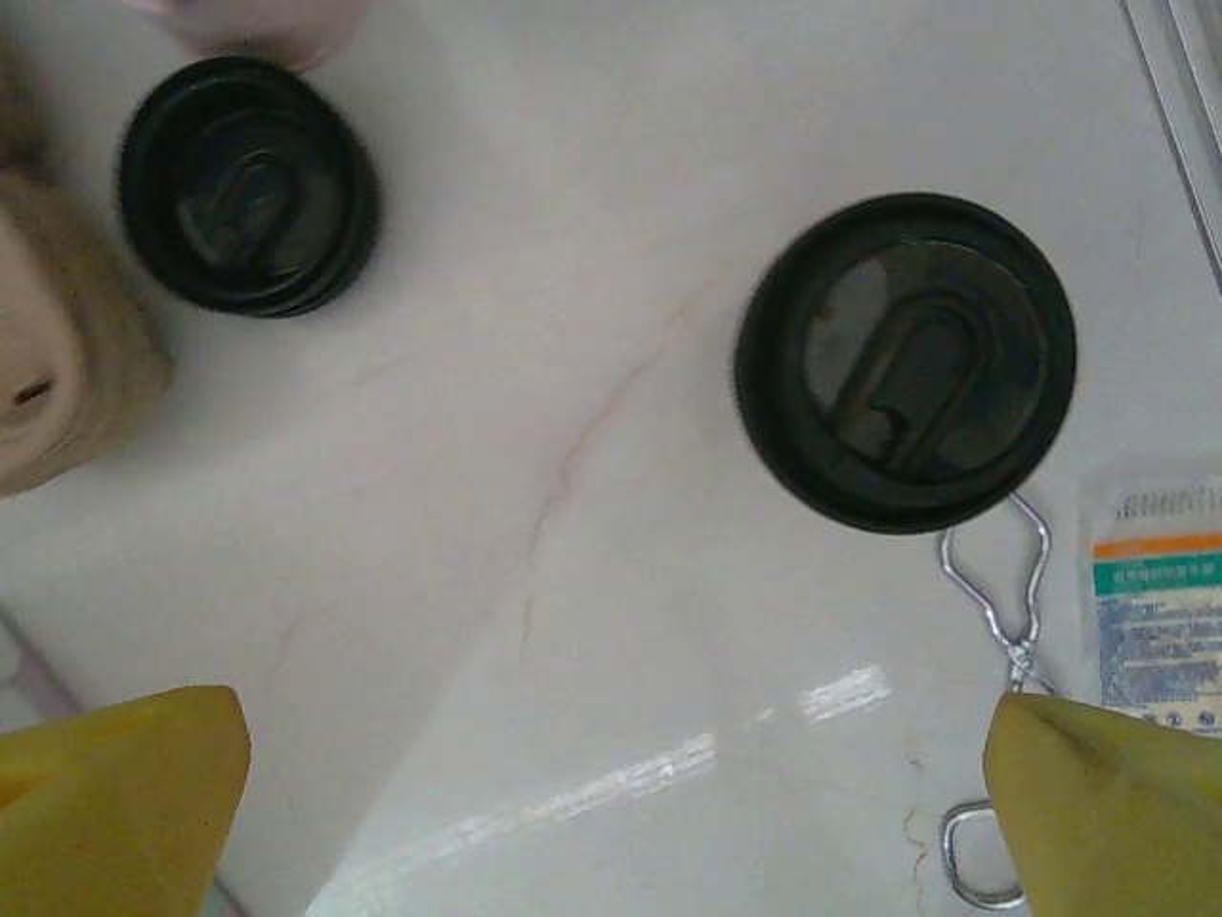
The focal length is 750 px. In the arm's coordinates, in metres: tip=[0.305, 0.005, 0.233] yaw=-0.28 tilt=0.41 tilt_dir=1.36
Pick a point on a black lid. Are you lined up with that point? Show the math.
Black lid: pixel (905, 362)
Going straight down, the gripper lands at: (629, 507)
Gap right in the picture ≈ 0.068 m
Gap up in the picture ≈ 0.052 m
Picture right, in the arm's axes = (cos(yaw), sin(yaw)) = (cos(-0.28), sin(-0.28)) = (0.961, -0.276)
Picture up, in the arm's axes = (-sin(yaw), cos(yaw)) = (0.276, 0.961)
Move = gap right · picture right + gap up · picture up = 0.068 · (0.961, -0.276) + 0.052 · (0.276, 0.961) = (0.080, 0.031) m
New position = tip + move = (0.305, 0.005) + (0.080, 0.031) = (0.385, 0.036) m
Length of the move = √(0.080² + 0.031²) = 0.086 m
Lined up (within 0.02 m)? 0.086 ≥ 0.02, so no
